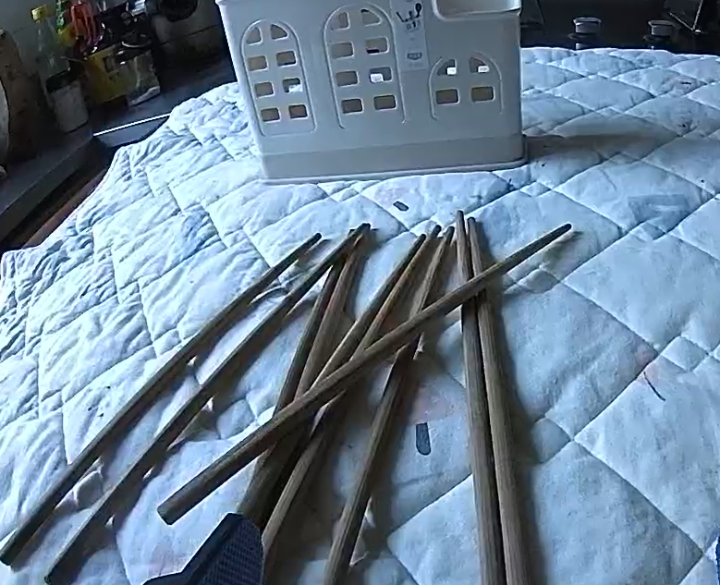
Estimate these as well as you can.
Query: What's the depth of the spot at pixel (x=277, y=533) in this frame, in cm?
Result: 17.5 cm
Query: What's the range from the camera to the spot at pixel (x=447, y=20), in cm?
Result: 31.1 cm
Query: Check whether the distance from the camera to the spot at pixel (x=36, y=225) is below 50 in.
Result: Yes
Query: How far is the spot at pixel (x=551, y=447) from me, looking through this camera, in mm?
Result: 185 mm
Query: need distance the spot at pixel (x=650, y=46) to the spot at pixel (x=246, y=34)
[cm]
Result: 59.4 cm
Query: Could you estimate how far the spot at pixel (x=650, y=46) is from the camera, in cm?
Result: 66.8 cm
